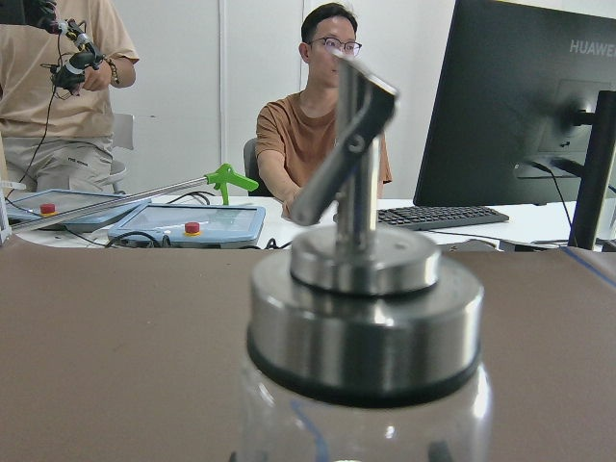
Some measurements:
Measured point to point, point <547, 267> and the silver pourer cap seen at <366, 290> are 49.5 cm apart.
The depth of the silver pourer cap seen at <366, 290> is 20.7 cm.
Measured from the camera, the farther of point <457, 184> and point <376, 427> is point <457, 184>.
